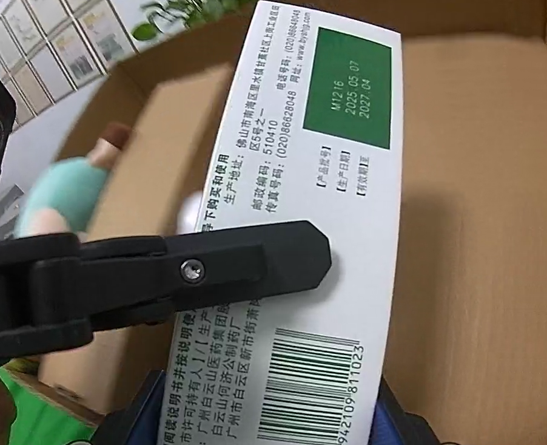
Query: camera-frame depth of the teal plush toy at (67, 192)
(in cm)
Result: 24.8 centimetres
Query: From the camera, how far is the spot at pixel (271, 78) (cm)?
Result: 12.5 centimetres
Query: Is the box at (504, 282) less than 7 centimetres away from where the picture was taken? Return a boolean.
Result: false
